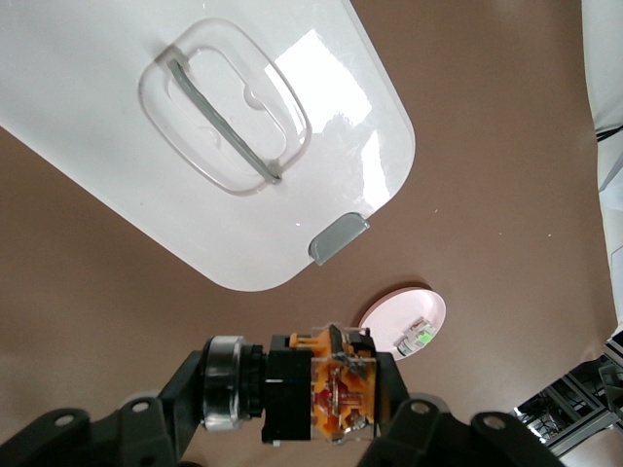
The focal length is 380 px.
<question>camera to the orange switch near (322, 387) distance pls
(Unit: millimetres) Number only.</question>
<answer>137</answer>
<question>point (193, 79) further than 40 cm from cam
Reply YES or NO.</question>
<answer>NO</answer>
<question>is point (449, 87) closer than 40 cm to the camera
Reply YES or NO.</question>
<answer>NO</answer>
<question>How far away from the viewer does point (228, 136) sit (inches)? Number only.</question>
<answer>10.1</answer>
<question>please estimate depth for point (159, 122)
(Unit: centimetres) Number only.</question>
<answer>27.1</answer>
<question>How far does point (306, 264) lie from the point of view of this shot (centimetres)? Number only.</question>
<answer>37.9</answer>
